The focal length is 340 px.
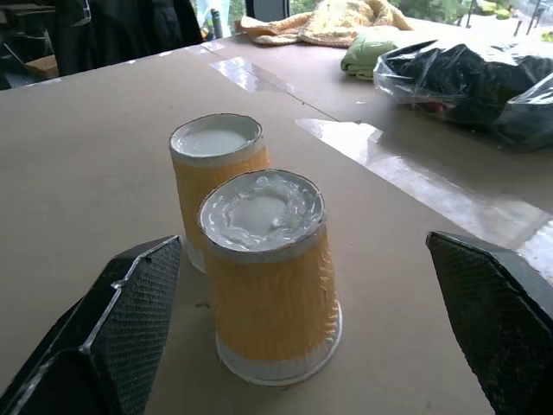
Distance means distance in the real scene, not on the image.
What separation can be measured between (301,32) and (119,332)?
63.8 cm

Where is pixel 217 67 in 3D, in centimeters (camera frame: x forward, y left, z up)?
(54.9, 8.9, 22.2)

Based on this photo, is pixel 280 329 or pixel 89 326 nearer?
pixel 89 326

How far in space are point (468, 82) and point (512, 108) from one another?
4.7 cm

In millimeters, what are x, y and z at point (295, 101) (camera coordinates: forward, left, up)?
(412, -27, 126)

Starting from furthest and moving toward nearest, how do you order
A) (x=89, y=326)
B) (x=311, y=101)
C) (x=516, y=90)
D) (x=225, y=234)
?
1. (x=311, y=101)
2. (x=516, y=90)
3. (x=225, y=234)
4. (x=89, y=326)

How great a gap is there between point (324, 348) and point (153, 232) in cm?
15.7

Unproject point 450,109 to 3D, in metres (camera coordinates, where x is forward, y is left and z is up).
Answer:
(0.325, -0.170, 0.093)

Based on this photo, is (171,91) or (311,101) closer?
(311,101)

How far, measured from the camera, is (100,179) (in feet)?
1.066

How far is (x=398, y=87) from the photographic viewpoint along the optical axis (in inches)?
13.46

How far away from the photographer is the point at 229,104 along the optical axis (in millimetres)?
427

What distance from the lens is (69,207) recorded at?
297 millimetres

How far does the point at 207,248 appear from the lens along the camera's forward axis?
0.138 metres

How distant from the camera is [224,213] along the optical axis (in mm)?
143

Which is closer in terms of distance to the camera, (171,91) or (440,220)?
(440,220)

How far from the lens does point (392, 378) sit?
15.7cm

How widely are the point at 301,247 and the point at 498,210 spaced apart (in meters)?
0.182

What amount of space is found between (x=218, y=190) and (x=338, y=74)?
391mm

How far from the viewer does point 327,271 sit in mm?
150

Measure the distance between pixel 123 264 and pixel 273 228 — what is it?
0.068 m

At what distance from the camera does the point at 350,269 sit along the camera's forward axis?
0.209 m

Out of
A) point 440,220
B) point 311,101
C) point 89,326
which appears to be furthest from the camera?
point 311,101
